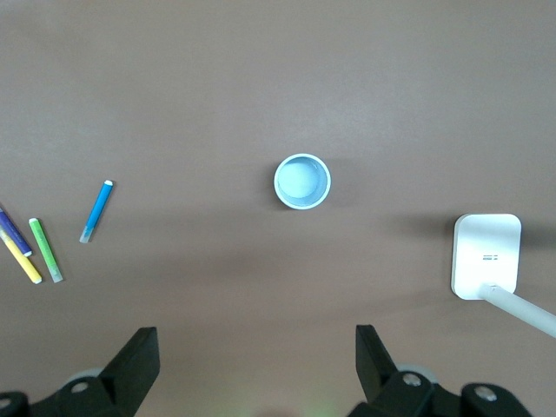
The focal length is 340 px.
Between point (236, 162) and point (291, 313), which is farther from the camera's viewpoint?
point (291, 313)

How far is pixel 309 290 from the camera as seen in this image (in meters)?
0.67

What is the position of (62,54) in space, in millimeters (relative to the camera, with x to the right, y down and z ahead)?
(-397, -284, 607)

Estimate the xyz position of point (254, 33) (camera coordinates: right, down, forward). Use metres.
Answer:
(-0.046, -0.316, 0.598)

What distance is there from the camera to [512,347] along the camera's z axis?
0.68 metres

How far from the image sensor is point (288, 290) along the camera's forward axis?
665mm

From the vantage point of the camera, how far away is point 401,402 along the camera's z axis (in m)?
0.09

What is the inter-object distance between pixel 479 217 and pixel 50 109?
826 millimetres

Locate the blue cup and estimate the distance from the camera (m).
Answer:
(302,182), 0.629 m

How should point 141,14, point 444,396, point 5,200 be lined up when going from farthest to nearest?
1. point 5,200
2. point 141,14
3. point 444,396

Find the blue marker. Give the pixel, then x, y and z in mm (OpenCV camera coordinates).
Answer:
[96, 210], at (-348, 1, 635)

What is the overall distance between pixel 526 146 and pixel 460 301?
0.32 metres

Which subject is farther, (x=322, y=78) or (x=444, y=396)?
(x=322, y=78)

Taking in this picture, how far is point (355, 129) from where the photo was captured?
0.62m

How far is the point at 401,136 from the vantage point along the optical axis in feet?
2.04

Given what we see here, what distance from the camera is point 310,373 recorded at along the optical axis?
69.0 centimetres

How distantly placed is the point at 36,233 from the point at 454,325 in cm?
84.1

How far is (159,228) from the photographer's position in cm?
65.0

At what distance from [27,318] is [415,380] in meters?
0.82
